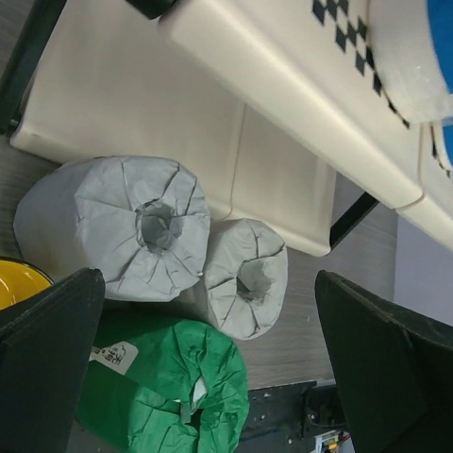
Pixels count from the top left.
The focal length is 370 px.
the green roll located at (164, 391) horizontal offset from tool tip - 31 mm to the left
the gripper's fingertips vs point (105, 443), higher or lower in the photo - higher
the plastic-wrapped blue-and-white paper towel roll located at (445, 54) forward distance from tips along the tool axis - 121 mm
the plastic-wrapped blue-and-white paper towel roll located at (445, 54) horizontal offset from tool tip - 131 mm to the right
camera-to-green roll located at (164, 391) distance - 240 mm
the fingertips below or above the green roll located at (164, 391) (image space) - above
